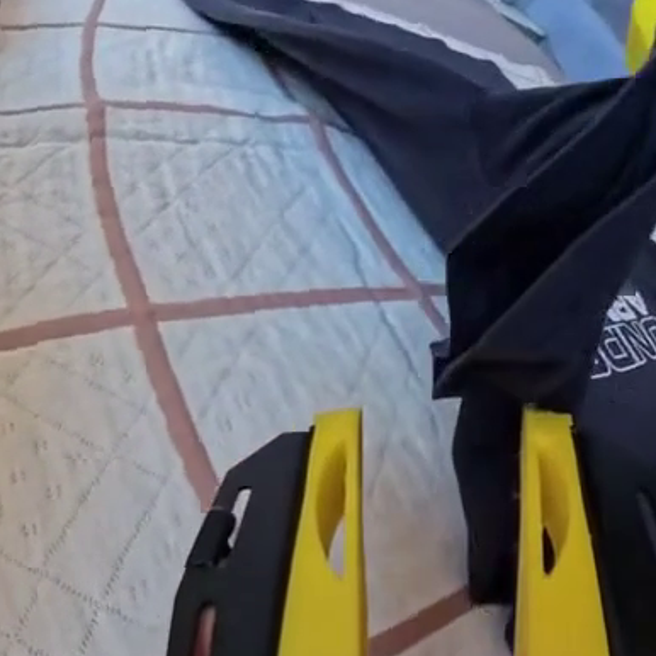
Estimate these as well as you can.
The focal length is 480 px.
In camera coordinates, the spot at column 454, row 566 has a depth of 24.9 centimeters.
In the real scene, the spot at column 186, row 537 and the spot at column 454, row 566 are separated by 15.4 centimeters, point to point.
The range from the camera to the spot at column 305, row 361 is 30.8 centimeters.
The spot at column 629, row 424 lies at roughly 39.5 centimeters from the camera.
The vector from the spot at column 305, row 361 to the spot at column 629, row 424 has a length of 32.7 centimeters.
